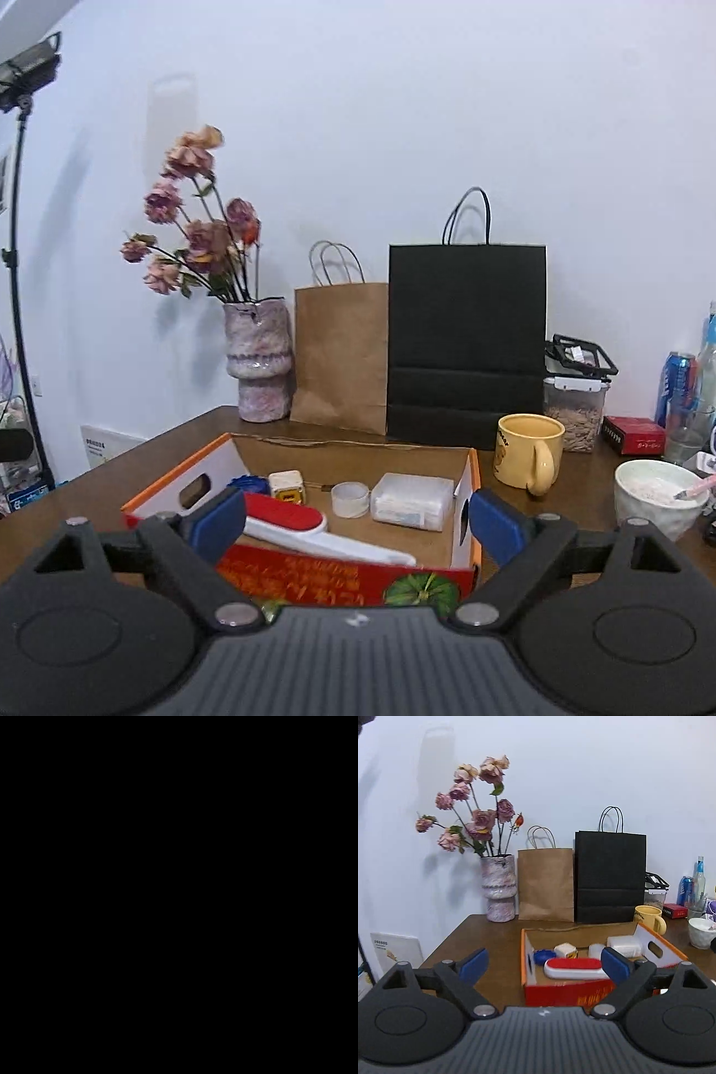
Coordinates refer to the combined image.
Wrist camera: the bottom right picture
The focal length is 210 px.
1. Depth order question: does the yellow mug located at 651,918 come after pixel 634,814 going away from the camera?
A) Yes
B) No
B
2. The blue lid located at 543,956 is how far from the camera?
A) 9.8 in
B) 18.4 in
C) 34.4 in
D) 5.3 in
B
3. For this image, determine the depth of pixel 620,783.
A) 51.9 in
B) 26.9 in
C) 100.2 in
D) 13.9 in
B
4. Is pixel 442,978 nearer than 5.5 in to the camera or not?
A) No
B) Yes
B
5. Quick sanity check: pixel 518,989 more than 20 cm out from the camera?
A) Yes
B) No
A
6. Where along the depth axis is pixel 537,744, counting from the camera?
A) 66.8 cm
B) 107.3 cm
A
